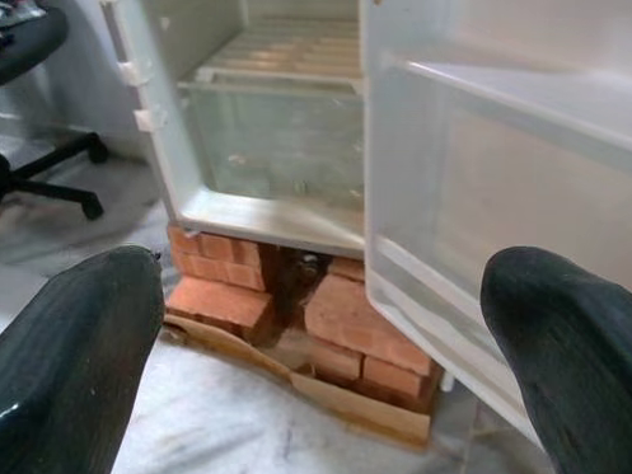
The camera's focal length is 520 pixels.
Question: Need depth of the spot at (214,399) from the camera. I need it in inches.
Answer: 36.0 in.

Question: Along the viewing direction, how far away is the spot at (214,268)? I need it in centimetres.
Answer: 104.0 cm.

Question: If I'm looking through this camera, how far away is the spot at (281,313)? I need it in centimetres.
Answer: 104.1 cm.

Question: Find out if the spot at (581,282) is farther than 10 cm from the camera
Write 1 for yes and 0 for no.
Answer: 0

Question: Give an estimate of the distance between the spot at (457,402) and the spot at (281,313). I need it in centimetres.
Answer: 36.9 cm.

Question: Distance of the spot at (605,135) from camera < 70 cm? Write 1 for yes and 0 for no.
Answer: 1

